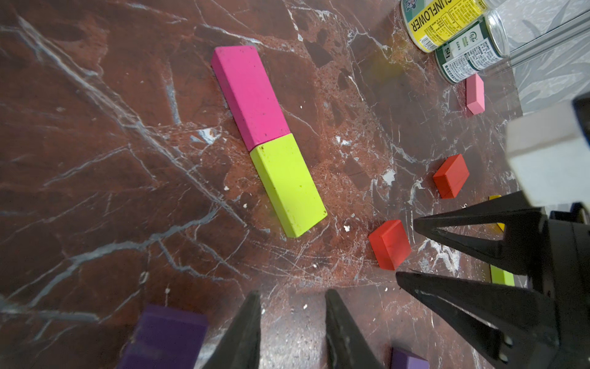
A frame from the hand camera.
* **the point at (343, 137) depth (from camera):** 18.7 centimeters
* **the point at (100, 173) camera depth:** 10.0 centimeters
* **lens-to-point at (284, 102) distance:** 16.1 centimeters
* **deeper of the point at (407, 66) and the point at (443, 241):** the point at (407, 66)
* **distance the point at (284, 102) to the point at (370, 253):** 13.9 centimeters
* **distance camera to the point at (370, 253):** 18.0 centimeters
